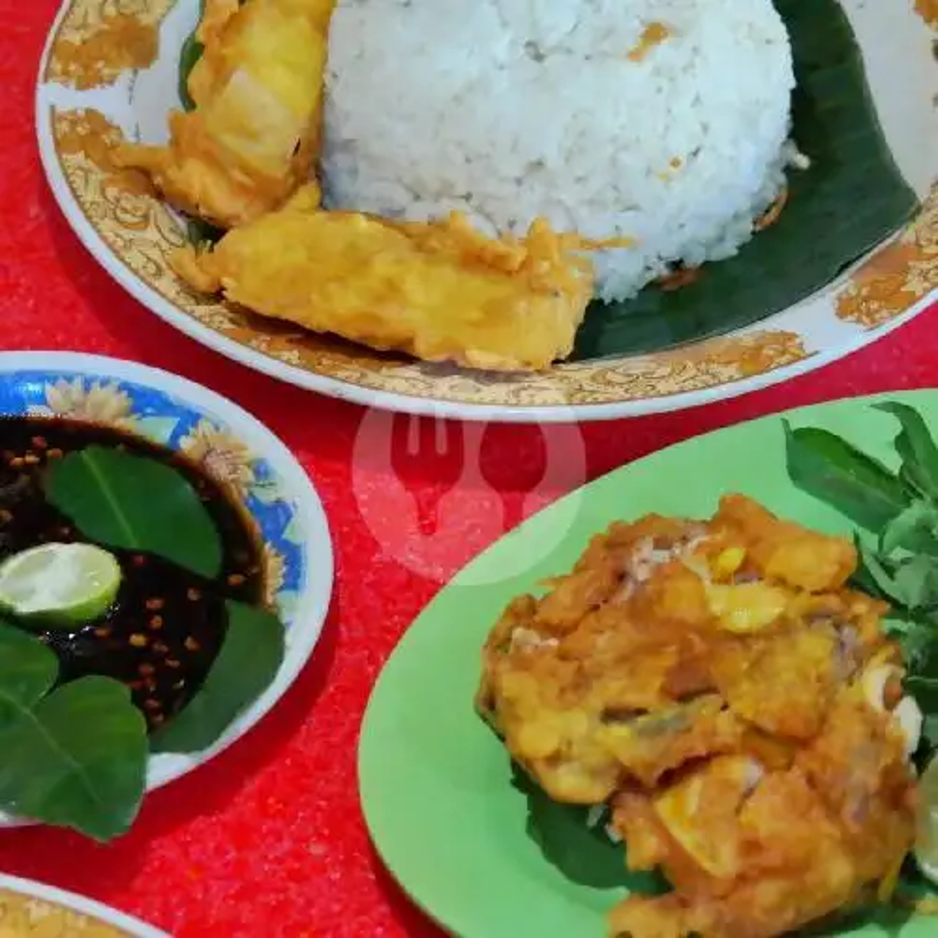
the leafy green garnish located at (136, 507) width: 2.3 centimeters
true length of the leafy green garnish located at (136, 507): 4.6 centimeters
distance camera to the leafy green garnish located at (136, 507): 55.0 centimeters
